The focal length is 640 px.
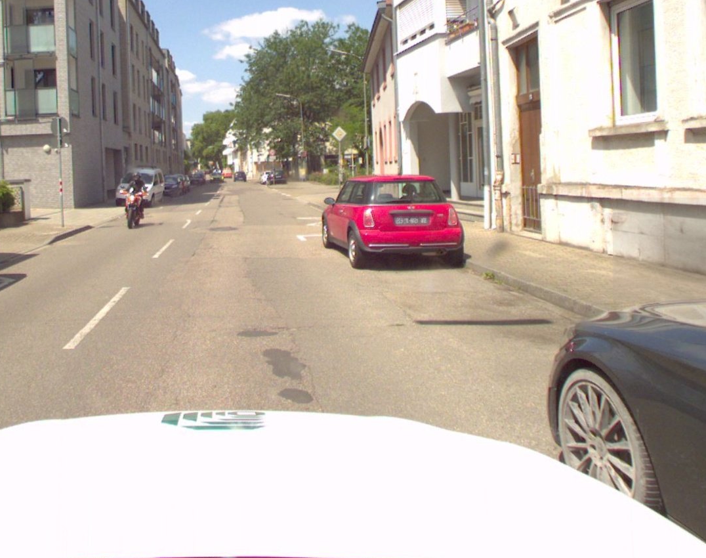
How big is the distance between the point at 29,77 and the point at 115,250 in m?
16.2

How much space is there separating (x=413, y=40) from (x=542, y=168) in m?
7.25

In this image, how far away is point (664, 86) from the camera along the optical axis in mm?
8688

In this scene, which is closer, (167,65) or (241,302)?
(241,302)

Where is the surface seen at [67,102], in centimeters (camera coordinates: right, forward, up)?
(-1208, 2461, 725)

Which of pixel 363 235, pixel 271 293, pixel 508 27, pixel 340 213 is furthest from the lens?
pixel 508 27

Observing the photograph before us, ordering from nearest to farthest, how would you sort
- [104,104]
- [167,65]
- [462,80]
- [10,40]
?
[462,80] < [10,40] < [104,104] < [167,65]

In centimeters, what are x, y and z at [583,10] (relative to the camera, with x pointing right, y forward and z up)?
(341, 1023, 405)

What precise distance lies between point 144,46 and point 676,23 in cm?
4743

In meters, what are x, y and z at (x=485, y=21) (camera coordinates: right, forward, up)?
(2.68, 13.59, 5.30)

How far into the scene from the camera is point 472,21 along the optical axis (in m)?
14.3

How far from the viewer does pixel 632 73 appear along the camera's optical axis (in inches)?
399

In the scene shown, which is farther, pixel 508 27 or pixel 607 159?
pixel 508 27

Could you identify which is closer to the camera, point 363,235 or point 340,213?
point 363,235

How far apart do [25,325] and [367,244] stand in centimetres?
516

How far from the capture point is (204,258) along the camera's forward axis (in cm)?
1093

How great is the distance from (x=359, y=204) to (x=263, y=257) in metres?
2.27

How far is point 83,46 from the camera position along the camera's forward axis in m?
27.2

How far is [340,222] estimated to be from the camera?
10898 mm

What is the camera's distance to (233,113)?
66.8 m

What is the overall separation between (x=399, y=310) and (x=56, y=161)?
2271 cm

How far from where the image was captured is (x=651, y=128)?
8.94 m

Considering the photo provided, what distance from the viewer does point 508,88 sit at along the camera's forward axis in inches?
512
